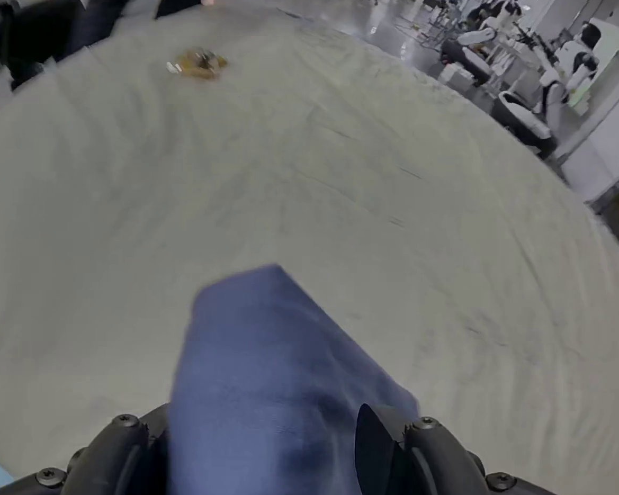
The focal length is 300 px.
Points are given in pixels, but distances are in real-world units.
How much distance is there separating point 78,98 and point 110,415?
42.6 cm

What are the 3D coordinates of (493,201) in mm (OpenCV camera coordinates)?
(338, -90, 492)

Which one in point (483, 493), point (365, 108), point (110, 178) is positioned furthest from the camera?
point (365, 108)

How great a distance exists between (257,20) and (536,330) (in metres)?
0.907

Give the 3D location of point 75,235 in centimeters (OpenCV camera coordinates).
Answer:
(-20.9, -1.6, 21.7)

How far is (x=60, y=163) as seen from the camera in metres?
0.251

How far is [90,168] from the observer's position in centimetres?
26.0

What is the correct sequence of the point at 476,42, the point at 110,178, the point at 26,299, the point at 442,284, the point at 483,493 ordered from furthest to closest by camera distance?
the point at 476,42, the point at 442,284, the point at 110,178, the point at 26,299, the point at 483,493

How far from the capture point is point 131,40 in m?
0.450

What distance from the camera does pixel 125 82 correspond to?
0.364 metres

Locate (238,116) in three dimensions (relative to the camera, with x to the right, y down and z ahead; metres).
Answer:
(-0.093, -0.181, 0.380)

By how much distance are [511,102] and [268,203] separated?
3.059 meters

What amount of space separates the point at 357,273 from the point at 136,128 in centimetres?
31.2

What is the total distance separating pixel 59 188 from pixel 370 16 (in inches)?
192.69

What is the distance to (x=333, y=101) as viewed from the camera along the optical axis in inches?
19.07

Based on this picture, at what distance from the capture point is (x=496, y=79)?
3211 mm

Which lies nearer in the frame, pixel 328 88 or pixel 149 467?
pixel 149 467

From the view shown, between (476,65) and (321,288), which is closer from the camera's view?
(321,288)

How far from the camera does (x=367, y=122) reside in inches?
18.79

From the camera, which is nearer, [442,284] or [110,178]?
[110,178]

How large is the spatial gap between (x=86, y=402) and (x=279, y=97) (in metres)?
0.461

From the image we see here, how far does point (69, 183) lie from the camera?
0.793 ft

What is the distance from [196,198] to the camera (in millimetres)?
286
